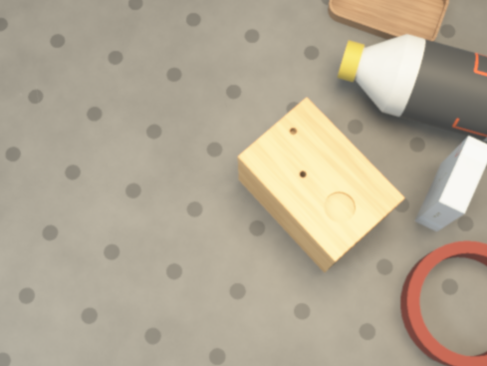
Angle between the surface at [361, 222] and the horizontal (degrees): 0 degrees
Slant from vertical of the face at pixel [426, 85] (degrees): 61 degrees
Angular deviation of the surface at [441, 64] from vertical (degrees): 85 degrees
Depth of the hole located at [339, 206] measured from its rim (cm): 0.4 cm
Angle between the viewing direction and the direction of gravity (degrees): 14 degrees
